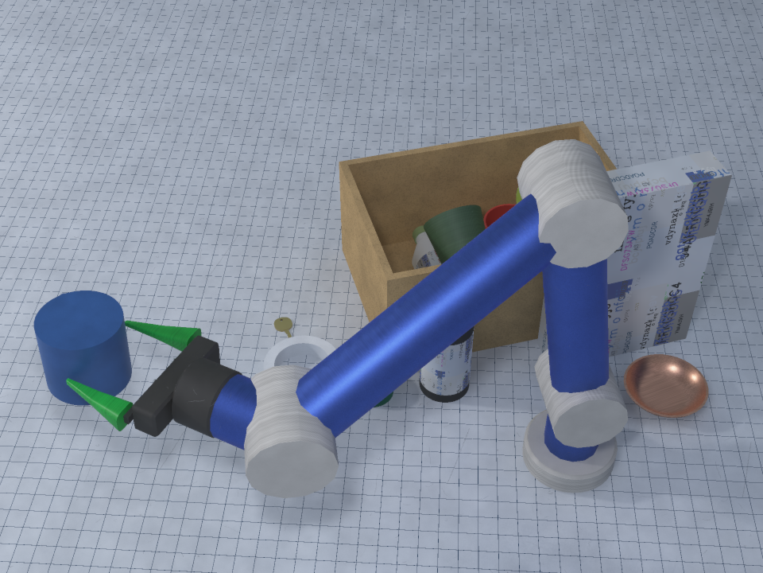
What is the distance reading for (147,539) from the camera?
127.8 cm

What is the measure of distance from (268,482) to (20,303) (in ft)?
2.33

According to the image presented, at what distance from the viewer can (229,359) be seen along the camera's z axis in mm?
1489

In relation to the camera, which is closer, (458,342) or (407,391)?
(458,342)

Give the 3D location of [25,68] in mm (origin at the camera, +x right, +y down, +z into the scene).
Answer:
(-681, -418, 2036)

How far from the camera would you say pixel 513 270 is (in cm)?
103.3

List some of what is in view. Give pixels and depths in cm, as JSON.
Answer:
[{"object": "key", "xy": [284, 325], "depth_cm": 153.2}]

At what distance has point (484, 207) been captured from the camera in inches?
65.39

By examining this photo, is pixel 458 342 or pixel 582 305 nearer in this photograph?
pixel 582 305

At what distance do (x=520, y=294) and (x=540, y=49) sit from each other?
2.631 ft

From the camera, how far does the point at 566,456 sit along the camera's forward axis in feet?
4.31

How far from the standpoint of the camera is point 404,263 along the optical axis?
1.63 m

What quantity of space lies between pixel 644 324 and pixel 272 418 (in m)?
0.65

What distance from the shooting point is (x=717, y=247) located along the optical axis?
1658mm

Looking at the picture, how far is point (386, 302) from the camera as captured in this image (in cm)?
138.7

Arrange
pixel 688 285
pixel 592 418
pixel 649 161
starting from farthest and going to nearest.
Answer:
pixel 649 161
pixel 688 285
pixel 592 418

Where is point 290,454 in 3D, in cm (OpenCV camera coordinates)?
(-8.6, 15.8, 100.1)

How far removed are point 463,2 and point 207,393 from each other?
1.40 m
